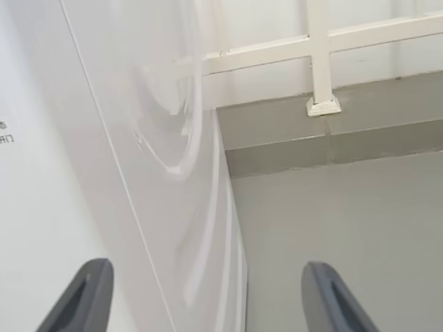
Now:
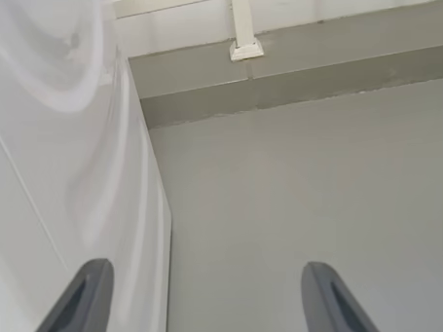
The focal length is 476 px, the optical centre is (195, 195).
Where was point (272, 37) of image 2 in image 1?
[349, 93]
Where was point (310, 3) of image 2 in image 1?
[388, 61]
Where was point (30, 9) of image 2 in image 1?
[154, 92]
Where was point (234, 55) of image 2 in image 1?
[311, 110]
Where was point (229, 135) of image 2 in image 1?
[303, 189]
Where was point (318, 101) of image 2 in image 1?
[395, 158]
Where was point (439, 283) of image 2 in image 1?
out of view
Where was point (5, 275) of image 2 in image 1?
out of view
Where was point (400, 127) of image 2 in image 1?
out of view
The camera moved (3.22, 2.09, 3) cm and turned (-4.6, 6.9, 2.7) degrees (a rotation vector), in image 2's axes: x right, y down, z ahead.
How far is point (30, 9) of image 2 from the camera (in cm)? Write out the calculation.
Match in image 1: (154, 92)
Lens distortion: small
Without the rotation = (154, 92) rotated by (4.6, -6.9, -2.7) degrees = (88, 52)
Parallax in x = 88 - 30 = 58 px
Pixels from centre = 88 - 195 = -107 px
Depth = (focal length · move right - pixels from centre · move ahead) / parallax = (476 · 3.22 - (-107) · 3) / 58 = (1532.72 - (-321)) / 58 = 1853.72 / 58 = 32.0 cm
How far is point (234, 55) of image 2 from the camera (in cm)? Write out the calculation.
Match in image 1: (311, 110)
Lens distortion: small
Without the rotation = (311, 110) rotated by (4.6, -6.9, -2.7) degrees = (248, 68)
Parallax in x = 248 - 234 = 14 px
Pixels from centre = 248 - 195 = 53 px
Depth = (focal length · move right - pixels from centre · move ahead) / parallax = (476 · 3.22 - 53 · 3) / 14 = (1532.72 - 159) / 14 = 1373.72 / 14 = 98.1 cm
